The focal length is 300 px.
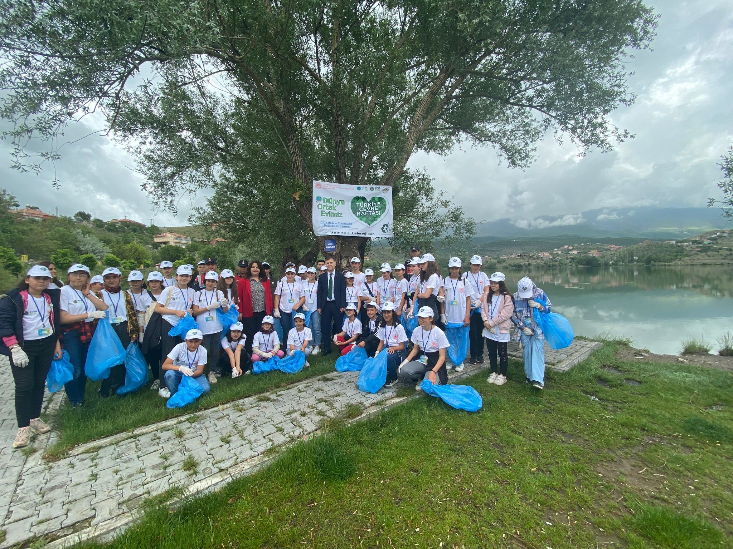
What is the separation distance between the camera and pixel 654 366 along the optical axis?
6.01 metres

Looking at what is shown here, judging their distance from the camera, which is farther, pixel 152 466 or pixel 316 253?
pixel 316 253

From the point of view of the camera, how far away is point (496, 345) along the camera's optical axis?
514 centimetres

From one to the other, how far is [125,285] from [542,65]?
93.2ft

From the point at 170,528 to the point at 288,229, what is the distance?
28.5ft

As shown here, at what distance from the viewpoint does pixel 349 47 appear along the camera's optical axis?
26.9 ft

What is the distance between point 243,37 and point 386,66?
4.06 meters

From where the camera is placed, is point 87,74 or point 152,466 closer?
point 152,466

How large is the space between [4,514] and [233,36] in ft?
23.3

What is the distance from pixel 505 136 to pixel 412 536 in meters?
13.0

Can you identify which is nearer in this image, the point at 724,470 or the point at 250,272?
the point at 724,470

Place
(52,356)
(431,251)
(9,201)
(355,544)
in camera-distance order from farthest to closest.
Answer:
(9,201) > (431,251) > (52,356) > (355,544)

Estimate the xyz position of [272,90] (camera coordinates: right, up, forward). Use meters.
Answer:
(-2.45, 4.79, 7.76)

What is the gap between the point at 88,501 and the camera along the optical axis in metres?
2.50

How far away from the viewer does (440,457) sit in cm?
315

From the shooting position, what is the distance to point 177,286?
4953 mm

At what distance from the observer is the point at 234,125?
9.49 m

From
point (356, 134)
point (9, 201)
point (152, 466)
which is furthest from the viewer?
point (9, 201)

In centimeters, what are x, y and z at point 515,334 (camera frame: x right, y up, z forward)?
(251, -101, 502)

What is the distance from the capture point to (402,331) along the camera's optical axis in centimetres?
504

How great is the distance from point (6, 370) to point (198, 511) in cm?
650

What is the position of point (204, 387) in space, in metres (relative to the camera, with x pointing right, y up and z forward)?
(-2.42, -1.69, 4.45)

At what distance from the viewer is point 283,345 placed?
6410 millimetres
